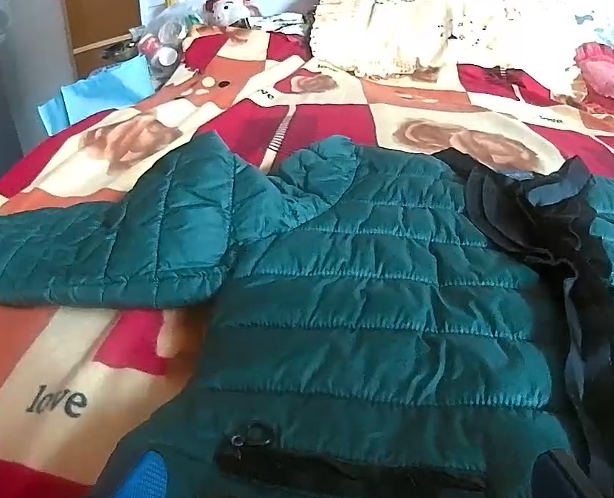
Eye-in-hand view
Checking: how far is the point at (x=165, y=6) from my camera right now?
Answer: 125.7 centimetres
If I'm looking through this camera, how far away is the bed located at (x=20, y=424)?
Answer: 22.1 centimetres
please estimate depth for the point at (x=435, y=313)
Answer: 23.6 centimetres
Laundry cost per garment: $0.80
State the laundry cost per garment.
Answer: The laundry cost per garment is $0.80.
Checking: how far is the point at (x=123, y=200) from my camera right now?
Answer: 36.8 centimetres
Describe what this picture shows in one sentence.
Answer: A quilted teal-green jacket with a black item lying on it is spread out on a bed covered with a red, orange and cream patterned blanket.
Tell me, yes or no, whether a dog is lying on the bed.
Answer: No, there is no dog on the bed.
